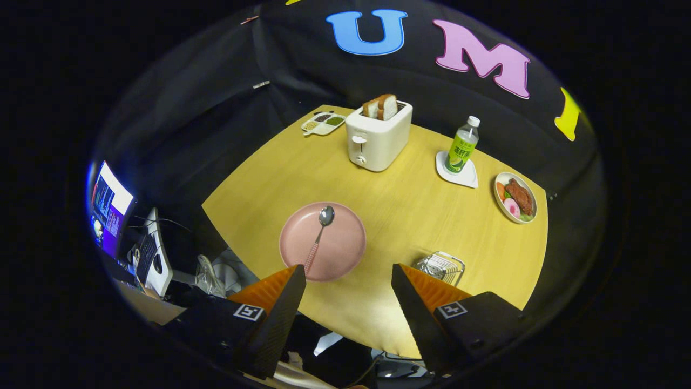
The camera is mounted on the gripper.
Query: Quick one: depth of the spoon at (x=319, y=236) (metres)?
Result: roughly 0.39 metres
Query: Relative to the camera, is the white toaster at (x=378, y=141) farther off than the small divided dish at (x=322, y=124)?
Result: no
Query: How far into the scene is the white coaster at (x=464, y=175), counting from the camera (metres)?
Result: roughly 0.45 metres
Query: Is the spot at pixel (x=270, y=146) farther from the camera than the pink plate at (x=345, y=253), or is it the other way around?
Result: the spot at pixel (x=270, y=146)
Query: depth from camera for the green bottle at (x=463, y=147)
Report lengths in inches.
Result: roughly 14 inches
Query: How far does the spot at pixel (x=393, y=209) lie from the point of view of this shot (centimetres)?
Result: roughly 42 centimetres
